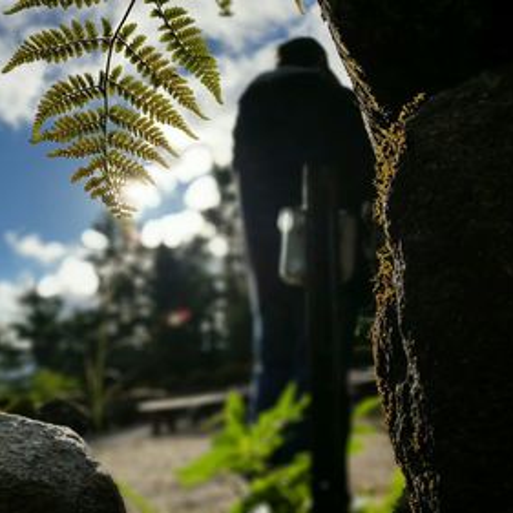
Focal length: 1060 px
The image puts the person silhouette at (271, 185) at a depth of 4.4 meters.
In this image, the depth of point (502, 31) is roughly 2.8 meters.
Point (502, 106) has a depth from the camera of 2.8 meters.
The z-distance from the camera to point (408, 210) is 2.8 meters.
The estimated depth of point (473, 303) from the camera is 2.7 meters.
